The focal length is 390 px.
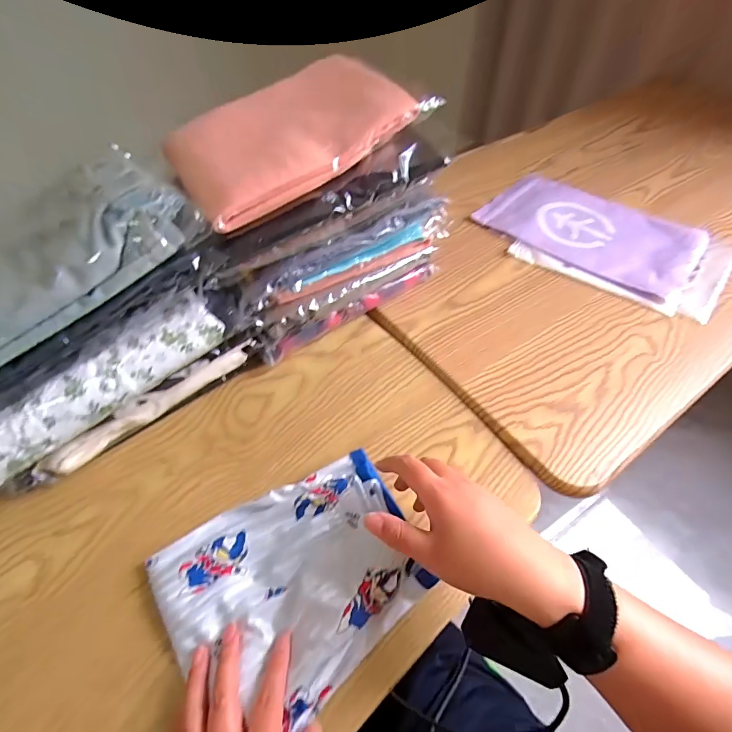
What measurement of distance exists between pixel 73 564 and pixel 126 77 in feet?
4.071

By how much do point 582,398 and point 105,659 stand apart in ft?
1.657

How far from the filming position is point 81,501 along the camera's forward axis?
1.266 ft

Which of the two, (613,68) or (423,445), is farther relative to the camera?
(613,68)

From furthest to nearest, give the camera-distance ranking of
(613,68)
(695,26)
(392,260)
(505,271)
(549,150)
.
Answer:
(613,68) → (695,26) → (549,150) → (505,271) → (392,260)

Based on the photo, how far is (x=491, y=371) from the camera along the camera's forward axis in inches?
18.18

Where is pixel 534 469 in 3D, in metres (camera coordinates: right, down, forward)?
(0.171, 0.105, 0.399)

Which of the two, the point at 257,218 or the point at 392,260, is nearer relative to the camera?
the point at 257,218

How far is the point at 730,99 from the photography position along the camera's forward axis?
3.375 feet

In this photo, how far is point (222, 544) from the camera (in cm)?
33.7

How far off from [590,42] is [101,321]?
1481 mm

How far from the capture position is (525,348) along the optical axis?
0.484m

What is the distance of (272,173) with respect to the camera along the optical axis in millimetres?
360

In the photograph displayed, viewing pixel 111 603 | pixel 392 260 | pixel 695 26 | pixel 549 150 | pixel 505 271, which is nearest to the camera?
pixel 111 603

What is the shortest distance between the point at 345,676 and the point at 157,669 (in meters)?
0.146

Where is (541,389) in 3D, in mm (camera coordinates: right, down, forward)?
(201, 27, 452)

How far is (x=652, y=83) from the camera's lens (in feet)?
3.635

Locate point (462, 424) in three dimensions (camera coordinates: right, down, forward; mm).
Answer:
(106, 65, 434)

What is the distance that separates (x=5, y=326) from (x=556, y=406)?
50.5 cm

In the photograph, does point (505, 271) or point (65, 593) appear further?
point (505, 271)

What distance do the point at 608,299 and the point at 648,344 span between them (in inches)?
3.26

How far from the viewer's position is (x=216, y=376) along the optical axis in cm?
44.4

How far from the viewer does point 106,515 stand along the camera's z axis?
378 mm
